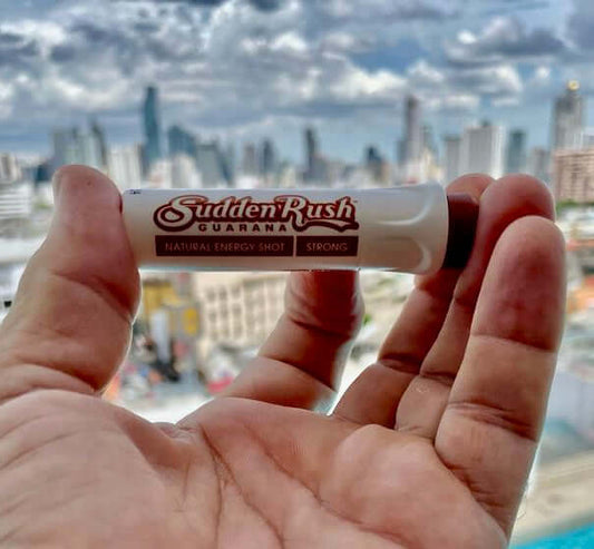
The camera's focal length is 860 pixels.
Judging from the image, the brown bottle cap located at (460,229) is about 1.8cm long.
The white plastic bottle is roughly 1.8cm across.
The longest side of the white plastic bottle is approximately 8.3cm.
